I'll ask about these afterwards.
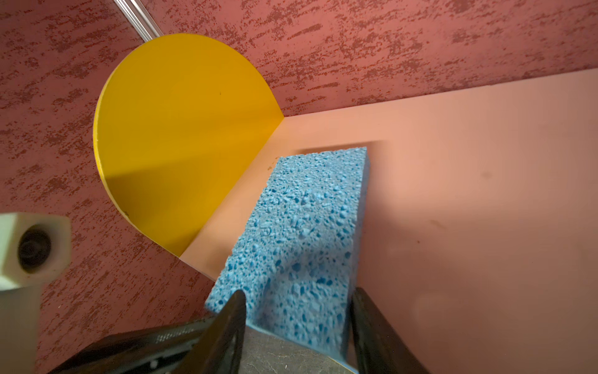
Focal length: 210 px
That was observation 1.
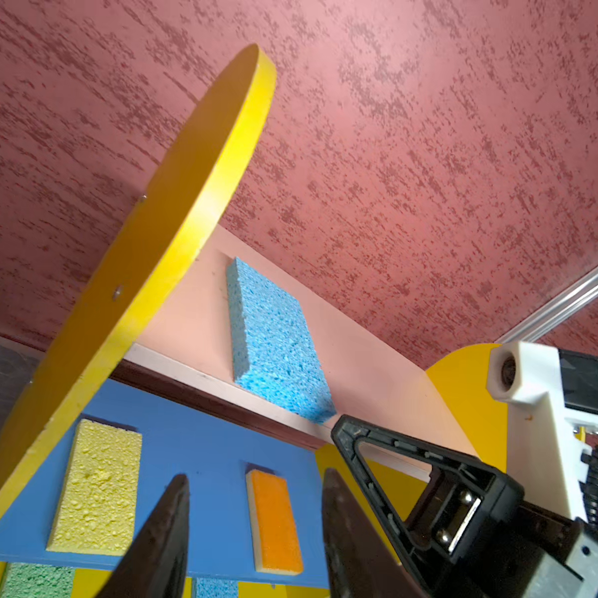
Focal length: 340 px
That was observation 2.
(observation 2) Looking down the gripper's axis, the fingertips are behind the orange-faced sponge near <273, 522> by 9 inches.
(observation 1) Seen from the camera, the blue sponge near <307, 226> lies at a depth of 5 inches.
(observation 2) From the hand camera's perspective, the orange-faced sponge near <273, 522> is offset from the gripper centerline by 15 inches down.
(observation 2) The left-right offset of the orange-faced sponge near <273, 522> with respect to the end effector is 1 inch to the right.
